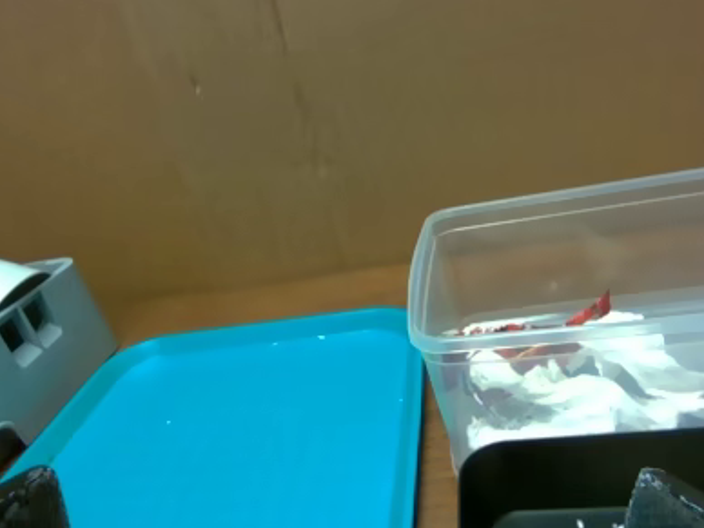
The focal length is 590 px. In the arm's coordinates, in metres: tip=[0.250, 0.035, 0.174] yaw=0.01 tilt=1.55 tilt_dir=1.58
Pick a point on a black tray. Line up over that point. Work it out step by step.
Black tray: pixel (543, 485)
Going straight down, the gripper lands: below the image
Error right in the image ≈ 0.065 m
Error up in the image ≈ 0.157 m
Image right, in the arm's axes = (cos(yaw), sin(yaw)) = (cos(0.01), sin(0.01)) = (1.000, 0.010)
Image up, in the arm's axes = (-sin(yaw), cos(yaw)) = (-0.010, 1.000)
Move = error right × image right + error up × image up = 0.065 × (1.000, 0.010) + 0.157 × (-0.010, 1.000) = (0.063, 0.158) m
Goal = tip + move = (0.250, 0.035) + (0.063, 0.158) = (0.313, 0.193) m
Length of the move = √(0.063² + 0.158²) = 0.170 m
Lined up before the move (within 0.02 m)? 0.170 ≥ 0.02, so no
